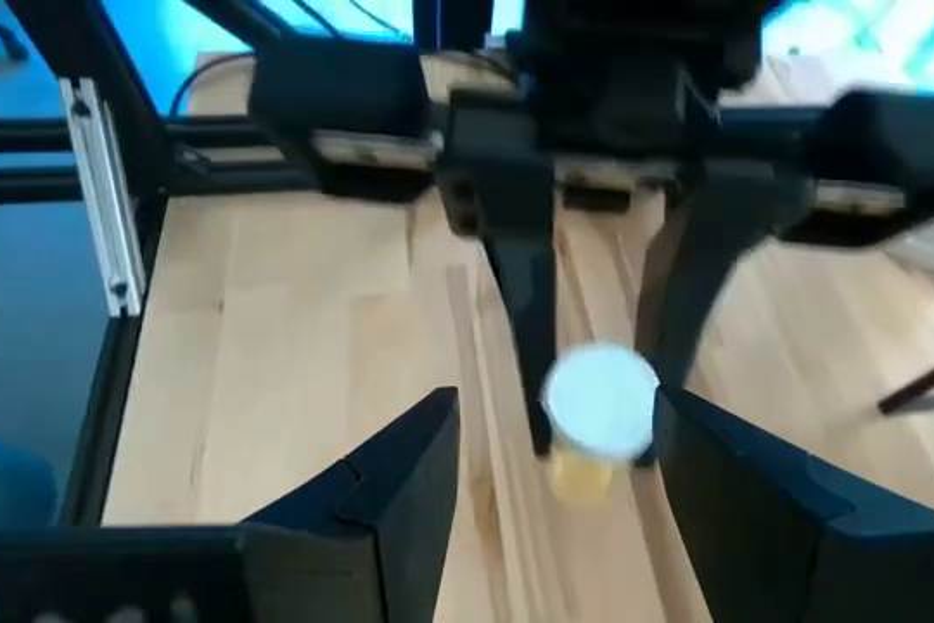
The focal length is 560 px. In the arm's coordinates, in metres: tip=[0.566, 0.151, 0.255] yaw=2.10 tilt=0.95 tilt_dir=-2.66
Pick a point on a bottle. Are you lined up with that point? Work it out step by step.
Bottle: at (597, 416)
Spot straight below the gripper: (500, 588)
Gap right in the image ≈ 0.012 m
Gap up in the image ≈ 0.008 m
Image right, in the arm's axes = (cos(yaw), sin(yaw)) = (cos(2.10), sin(2.10)) = (-0.505, 0.863)
Image up, in the arm's axes = (-sin(yaw), cos(yaw)) = (-0.863, -0.505)
Move = gap right · image right + gap up · image up = 0.012 · (-0.505, 0.863) + 0.008 · (-0.863, -0.505) = (-0.013, 0.006) m
Target = tip + move = (0.566, 0.151) + (-0.013, 0.006) = (0.553, 0.157) m
Distance to move = √((-0.013)² + 0.006²) = 0.014 m
Lined up (within 0.02 m)? 0.014 < 0.02, so yes
